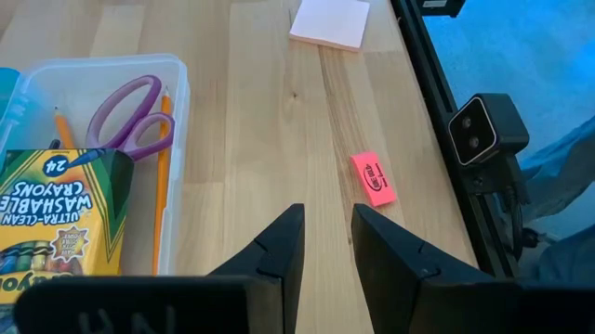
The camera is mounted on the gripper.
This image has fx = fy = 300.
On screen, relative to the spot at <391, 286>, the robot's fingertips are higher.
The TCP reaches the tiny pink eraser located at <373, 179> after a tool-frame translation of 4.8 centimetres to the right, 3.5 centimetres down and 12.9 centimetres forward.
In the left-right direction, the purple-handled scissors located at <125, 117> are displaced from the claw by 16.5 centimetres to the left.
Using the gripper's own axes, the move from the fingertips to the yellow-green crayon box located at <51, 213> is 16.4 centimetres to the left, 3.3 centimetres down and 6.7 centimetres forward.
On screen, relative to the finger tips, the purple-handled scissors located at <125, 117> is higher.
